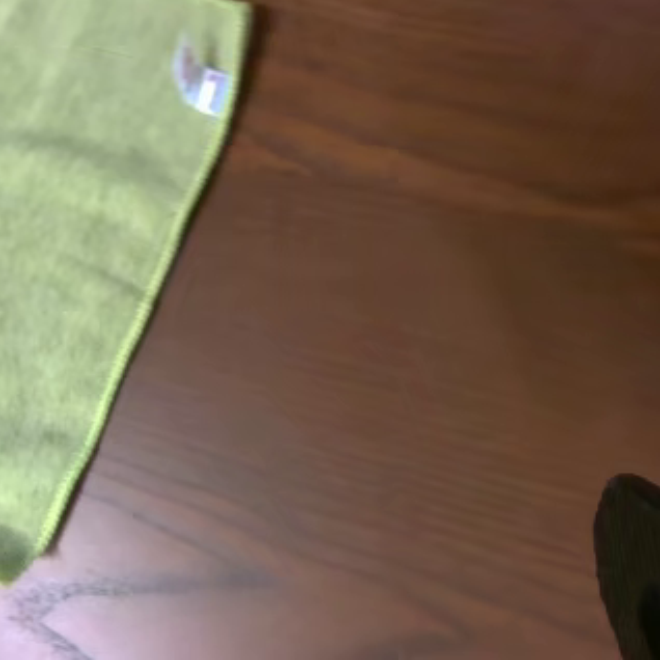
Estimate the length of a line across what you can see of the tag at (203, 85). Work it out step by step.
True size ~ 3.6 cm
Opposite edges: (172, 60), (226, 103)
Size in pixels = sqrt((226 - 172)**2 + (103 - 60)**2) = 69 px
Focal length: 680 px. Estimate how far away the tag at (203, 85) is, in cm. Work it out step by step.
Distance from the camera = focal length * true size / size in pixels = 680 * 3.6 / 69 = 35.5 cm
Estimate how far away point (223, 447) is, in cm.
30.4
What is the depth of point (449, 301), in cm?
30.2
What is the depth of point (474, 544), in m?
0.285
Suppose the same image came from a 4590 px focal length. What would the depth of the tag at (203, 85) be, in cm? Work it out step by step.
Distance from the camera = focal length * true size / size in pixels = 4590 * 3.6 / 69 = 239.5 cm
